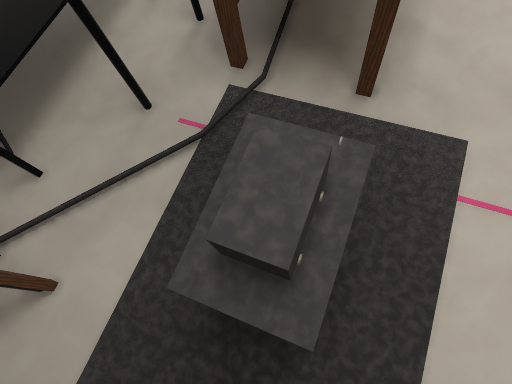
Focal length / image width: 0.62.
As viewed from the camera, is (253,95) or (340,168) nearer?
(340,168)

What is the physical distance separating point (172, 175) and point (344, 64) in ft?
4.113

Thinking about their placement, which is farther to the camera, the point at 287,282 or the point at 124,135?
the point at 124,135

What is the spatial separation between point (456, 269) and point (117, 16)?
2771 millimetres

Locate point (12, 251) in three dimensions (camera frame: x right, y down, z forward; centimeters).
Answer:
(-136.1, 33.3, 180.3)

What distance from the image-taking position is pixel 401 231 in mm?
1564

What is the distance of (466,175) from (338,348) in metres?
1.071

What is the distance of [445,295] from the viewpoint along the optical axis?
1444 millimetres

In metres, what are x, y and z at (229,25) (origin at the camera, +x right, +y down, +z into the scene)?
(-0.148, -0.929, 1.799)

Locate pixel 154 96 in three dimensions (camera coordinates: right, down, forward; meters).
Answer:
(-0.661, -0.622, 2.102)

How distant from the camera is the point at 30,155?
2046 millimetres

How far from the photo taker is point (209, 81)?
2.091 metres

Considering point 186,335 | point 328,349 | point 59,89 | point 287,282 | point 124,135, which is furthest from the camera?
point 59,89

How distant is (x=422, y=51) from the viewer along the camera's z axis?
1968 mm

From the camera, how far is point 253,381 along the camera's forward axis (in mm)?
1401

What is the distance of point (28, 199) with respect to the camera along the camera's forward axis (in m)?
1.922

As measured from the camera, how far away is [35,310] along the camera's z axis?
1.658m

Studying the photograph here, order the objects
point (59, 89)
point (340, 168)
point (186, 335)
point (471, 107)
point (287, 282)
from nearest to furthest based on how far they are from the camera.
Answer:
point (287, 282) < point (340, 168) < point (186, 335) < point (471, 107) < point (59, 89)

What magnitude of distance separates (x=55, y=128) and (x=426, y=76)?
2335mm

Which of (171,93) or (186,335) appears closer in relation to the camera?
(186,335)

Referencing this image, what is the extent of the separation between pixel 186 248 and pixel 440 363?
3.877 feet

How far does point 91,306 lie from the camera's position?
1629 millimetres

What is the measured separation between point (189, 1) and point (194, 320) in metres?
2.225
